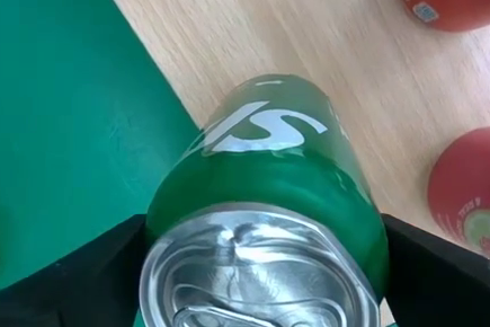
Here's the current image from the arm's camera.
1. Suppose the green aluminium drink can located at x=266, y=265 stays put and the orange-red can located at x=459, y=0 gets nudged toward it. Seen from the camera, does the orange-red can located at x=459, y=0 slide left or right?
Left.
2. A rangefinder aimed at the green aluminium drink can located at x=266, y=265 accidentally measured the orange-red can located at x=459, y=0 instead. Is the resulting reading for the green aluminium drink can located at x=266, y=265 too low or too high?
Too high.
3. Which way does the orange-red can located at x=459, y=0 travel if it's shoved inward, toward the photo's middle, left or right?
Left.
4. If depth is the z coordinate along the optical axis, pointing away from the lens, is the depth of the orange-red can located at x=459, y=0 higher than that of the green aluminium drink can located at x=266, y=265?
Yes.
